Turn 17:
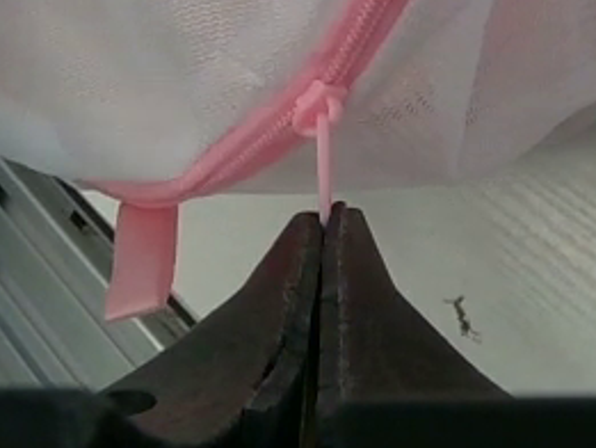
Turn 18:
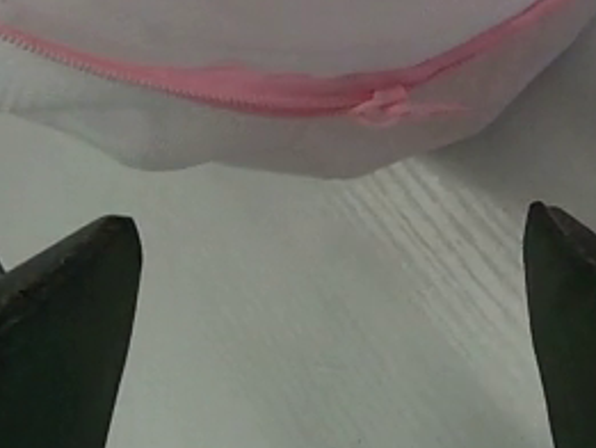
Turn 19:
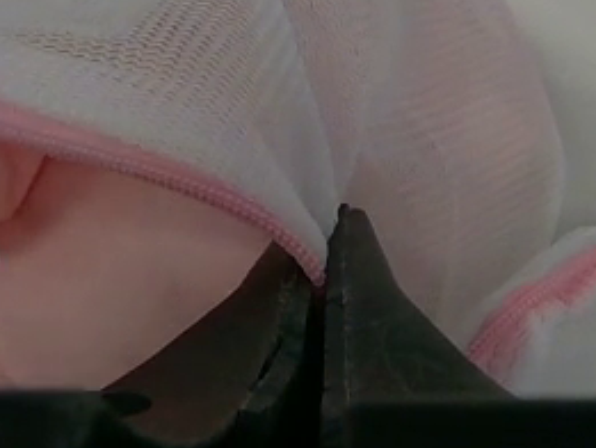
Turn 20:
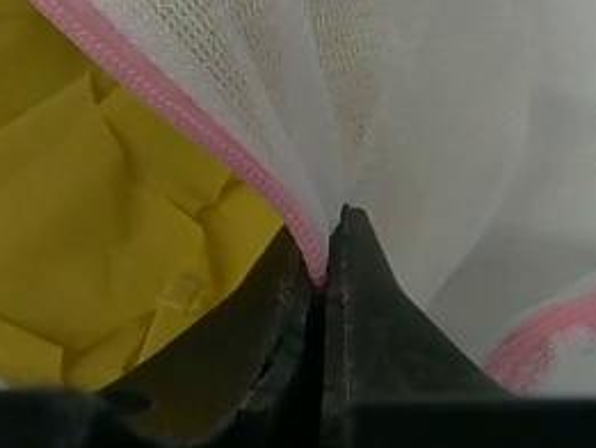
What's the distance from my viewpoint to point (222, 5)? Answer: 11.7 cm
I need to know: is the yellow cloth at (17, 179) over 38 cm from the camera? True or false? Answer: False
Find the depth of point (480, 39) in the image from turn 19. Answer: 22.9 cm
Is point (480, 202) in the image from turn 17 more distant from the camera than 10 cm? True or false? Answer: True
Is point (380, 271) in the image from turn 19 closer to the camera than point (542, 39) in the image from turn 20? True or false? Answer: True
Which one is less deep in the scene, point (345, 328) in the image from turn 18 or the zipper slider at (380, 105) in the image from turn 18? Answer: The zipper slider at (380, 105) in the image from turn 18
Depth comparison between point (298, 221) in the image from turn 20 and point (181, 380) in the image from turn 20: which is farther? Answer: Point (298, 221) in the image from turn 20
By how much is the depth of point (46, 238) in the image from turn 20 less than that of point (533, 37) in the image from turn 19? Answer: 3.8 cm
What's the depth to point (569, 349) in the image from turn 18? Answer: 12.2 cm
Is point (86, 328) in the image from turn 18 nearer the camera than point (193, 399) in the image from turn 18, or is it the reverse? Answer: Point (86, 328) in the image from turn 18
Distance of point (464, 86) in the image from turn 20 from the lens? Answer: 22.2 cm
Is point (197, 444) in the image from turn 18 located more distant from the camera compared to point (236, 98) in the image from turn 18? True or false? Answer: True
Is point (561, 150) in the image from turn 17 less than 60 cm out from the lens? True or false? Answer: True
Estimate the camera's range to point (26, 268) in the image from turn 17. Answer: 42.2 cm
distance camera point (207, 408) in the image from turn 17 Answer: 7.6 cm
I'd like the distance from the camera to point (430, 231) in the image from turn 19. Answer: 21.5 cm
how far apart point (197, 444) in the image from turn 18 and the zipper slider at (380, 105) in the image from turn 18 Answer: 16.3 cm
